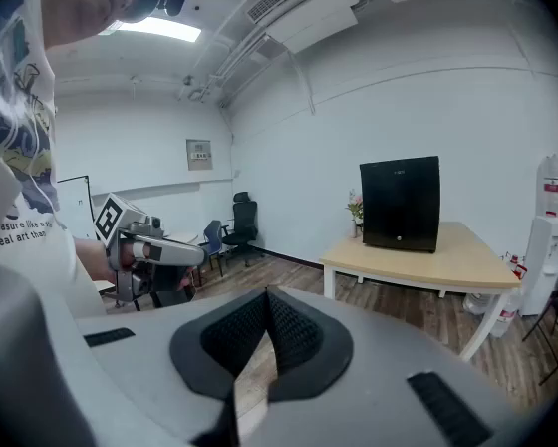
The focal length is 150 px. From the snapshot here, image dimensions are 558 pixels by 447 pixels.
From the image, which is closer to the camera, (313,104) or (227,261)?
(313,104)

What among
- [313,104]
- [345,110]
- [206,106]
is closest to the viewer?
[345,110]

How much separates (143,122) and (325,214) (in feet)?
9.56

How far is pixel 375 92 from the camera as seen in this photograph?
1.04m

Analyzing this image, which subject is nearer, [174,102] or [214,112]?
[174,102]

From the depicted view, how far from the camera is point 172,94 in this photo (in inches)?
64.28

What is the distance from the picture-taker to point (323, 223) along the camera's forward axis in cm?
181.8

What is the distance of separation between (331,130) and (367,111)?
0.43m

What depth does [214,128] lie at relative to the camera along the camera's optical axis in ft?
7.47

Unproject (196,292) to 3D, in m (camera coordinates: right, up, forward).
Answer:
(-1.004, -0.879, 1.648)

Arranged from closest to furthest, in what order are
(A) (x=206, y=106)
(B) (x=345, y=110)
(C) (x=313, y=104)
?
(B) (x=345, y=110) < (C) (x=313, y=104) < (A) (x=206, y=106)

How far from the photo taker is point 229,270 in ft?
7.04

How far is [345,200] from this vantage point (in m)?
1.57

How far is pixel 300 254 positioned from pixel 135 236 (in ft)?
6.97

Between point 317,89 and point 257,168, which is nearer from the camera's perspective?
point 317,89

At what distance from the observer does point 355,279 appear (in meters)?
1.64

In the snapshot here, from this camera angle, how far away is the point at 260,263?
2.30 metres

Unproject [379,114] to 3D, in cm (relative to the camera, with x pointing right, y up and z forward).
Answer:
(98.6, 102.2, 110.2)

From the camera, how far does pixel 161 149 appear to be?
174.0cm

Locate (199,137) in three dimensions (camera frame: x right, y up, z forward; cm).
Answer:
(-133.6, 145.6, 212.0)

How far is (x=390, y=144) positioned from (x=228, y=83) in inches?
100.41

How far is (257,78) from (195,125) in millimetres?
1291

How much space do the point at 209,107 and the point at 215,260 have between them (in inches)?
109.64
